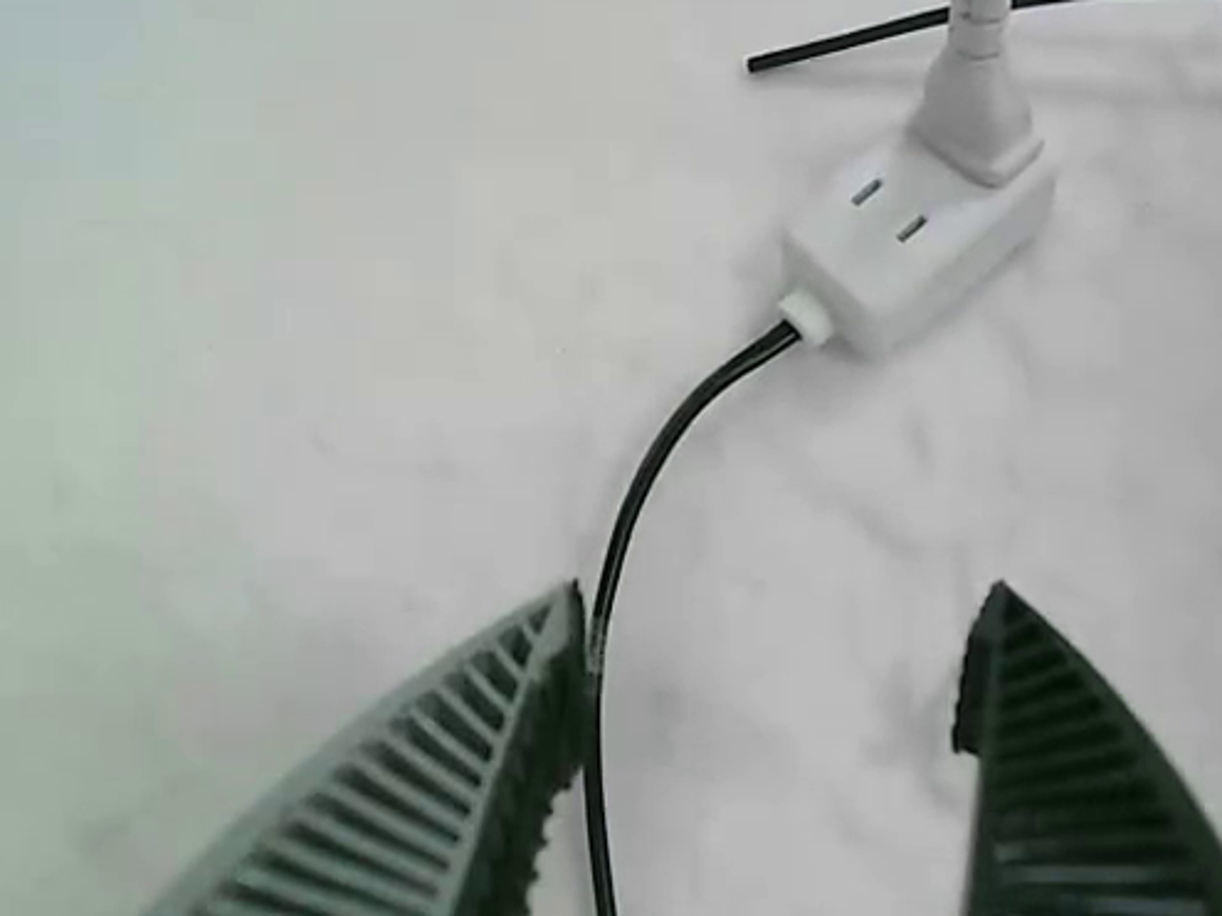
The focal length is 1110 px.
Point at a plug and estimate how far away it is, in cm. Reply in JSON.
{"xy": [912, 225], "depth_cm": 20.5}
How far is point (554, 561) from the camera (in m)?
0.210
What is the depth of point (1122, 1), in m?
0.226
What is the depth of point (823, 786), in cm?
18.4
